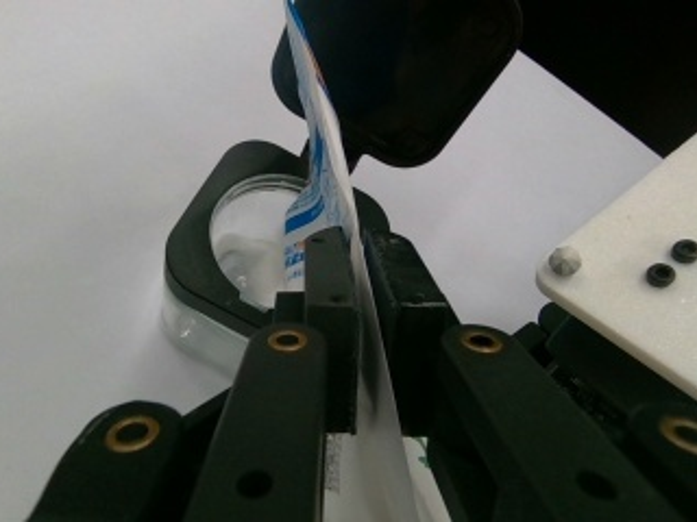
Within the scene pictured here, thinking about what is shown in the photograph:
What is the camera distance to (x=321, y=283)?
87 mm

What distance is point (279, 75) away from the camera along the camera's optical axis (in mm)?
177

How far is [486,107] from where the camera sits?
1.255 ft

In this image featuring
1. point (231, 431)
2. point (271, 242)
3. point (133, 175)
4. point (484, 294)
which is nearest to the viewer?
point (231, 431)

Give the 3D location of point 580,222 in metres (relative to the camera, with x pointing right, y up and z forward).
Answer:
(0.170, 0.028, 0.364)

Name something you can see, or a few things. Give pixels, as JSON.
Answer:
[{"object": "black-rimmed clear container", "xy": [253, 233]}]

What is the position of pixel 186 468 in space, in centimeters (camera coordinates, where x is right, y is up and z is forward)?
(-2.1, -2.7, 6.0)

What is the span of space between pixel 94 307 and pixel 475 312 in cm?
21.3

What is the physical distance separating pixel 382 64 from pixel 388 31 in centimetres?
1.1

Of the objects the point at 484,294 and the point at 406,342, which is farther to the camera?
the point at 484,294

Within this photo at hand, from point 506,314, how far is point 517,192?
0.329ft

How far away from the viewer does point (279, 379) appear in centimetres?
6.5

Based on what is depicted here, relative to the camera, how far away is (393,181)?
1.034ft

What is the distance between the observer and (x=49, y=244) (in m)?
0.218

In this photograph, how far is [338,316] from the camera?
0.265ft

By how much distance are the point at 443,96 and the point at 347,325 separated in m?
0.117

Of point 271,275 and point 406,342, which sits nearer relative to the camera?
point 406,342

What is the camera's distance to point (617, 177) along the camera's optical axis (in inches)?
15.86
